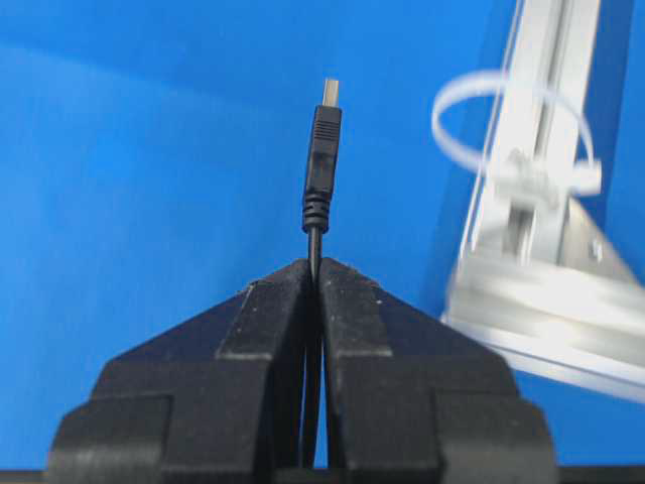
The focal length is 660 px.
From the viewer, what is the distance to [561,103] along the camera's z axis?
0.784 ft

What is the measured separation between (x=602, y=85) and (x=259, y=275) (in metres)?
0.166

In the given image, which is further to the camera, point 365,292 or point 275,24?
point 275,24

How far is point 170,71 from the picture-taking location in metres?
0.277

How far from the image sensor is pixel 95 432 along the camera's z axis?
67 millimetres

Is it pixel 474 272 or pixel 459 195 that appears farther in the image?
pixel 459 195

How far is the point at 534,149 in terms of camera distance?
23.0cm

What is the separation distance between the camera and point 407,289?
240 millimetres

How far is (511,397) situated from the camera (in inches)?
2.89

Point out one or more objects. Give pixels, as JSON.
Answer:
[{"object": "wire", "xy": [321, 160]}]

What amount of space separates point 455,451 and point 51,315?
200 mm

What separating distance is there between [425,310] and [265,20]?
14.7 centimetres

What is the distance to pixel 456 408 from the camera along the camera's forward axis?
0.071m

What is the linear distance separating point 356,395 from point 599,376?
0.504 ft

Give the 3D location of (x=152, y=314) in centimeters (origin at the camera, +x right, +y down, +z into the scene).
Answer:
(-5.9, 2.3, 23.5)

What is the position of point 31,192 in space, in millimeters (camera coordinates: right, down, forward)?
(-110, -23, 252)

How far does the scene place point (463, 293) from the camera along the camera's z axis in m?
0.213

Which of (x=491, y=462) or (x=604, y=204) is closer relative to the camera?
(x=491, y=462)
